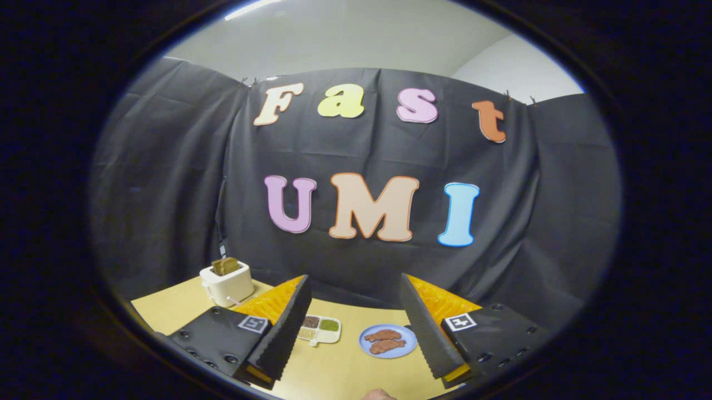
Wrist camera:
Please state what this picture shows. The picture is a fisheye view of a two-jawed gripper over a light wooden table holding a toaster, a sectioned dish and a plate of food, with colourful letters on a black curtain behind.
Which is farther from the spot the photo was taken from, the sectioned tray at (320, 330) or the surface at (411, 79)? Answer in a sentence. I think the surface at (411, 79).
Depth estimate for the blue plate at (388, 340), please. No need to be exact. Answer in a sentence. It's about 43 centimetres away.
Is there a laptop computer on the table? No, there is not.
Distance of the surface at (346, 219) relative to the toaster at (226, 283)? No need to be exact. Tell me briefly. Around 58 centimetres, point to point.
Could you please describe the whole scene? A gripper with black and orange jaws, each bearing a square black-and-white marker, reaches over a light wooden table. On the table are a white toaster with bread in it, a small divided dish with differently coloured contents, and a bluish plate of reddish-brown food. Behind the table hangs a dark curtain with large multicoloured letters that spell "Fast UMI".
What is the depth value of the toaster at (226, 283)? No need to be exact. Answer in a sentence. I'd say 48 centimetres.
